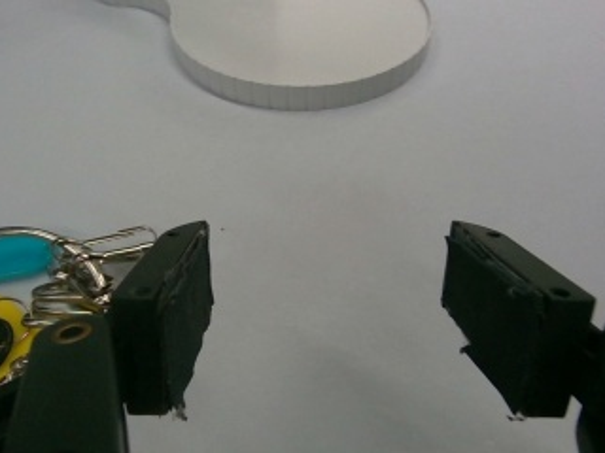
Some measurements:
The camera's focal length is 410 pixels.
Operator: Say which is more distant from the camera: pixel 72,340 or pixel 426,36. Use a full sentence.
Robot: From the camera's viewpoint, the farther of pixel 72,340 and pixel 426,36 is pixel 426,36.
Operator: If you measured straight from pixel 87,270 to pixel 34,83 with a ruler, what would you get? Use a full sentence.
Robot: From pixel 87,270 to pixel 34,83 it is 161 mm.
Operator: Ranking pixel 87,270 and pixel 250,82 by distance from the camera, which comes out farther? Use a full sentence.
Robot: From the camera's viewpoint, the farther of pixel 87,270 and pixel 250,82 is pixel 250,82.
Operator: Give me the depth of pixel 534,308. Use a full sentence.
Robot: Judging by eye, pixel 534,308 is 70 mm from the camera.
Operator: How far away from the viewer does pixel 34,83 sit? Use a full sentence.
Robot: The distance between the lens and pixel 34,83 is 243 mm.
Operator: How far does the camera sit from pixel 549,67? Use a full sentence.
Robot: Pixel 549,67 sits 254 mm from the camera.
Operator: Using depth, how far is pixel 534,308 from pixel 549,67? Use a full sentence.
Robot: The vector from pixel 534,308 to pixel 549,67 has a length of 243 mm.
